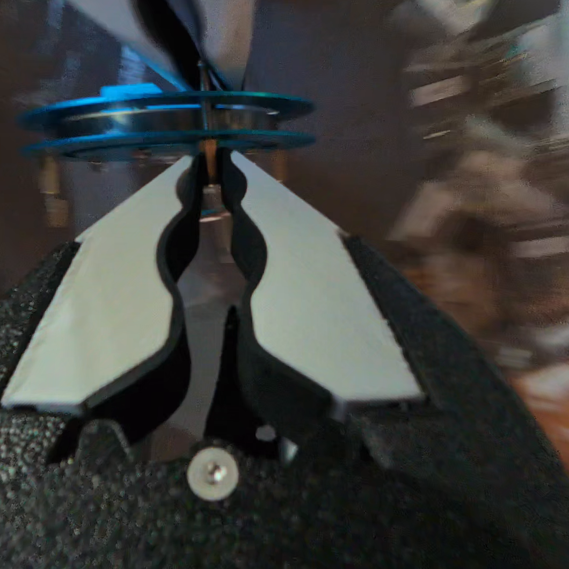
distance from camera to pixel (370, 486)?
5.8 cm
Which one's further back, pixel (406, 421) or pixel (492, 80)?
Pixel (492, 80)
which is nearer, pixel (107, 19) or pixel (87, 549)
Pixel (87, 549)
